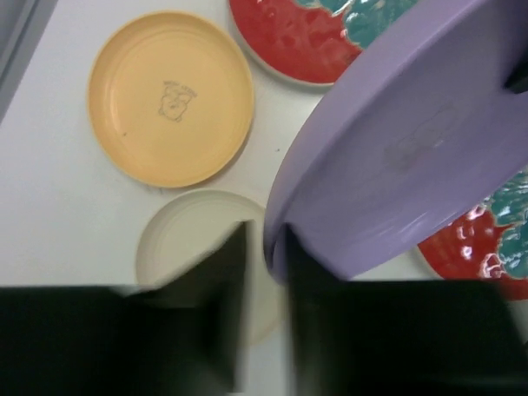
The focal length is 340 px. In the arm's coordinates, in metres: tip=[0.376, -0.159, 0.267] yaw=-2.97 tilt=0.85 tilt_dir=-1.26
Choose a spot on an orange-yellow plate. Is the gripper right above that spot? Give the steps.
Orange-yellow plate: pixel (169, 96)
Going straight down, the gripper lands at: (265, 230)
Offset right in the picture ≈ -0.164 m
Offset up in the picture ≈ 0.121 m
Picture right, in the arm's axes = (cos(yaw), sin(yaw)) = (cos(-2.97), sin(-2.97)) = (-0.985, -0.171)
Picture up, in the arm's axes = (-sin(yaw), cos(yaw)) = (0.171, -0.985)
Move = offset right × picture right + offset up × picture up = -0.164 × (-0.985, -0.171) + 0.121 × (0.171, -0.985) = (0.182, -0.091) m
New position = tip + move = (0.376, -0.159) + (0.182, -0.091) = (0.558, -0.250) m
Distance to move = √(0.182² + (-0.091)²) = 0.203 m
Lined up (within 0.02 m)? 0.203 ≥ 0.02, so no
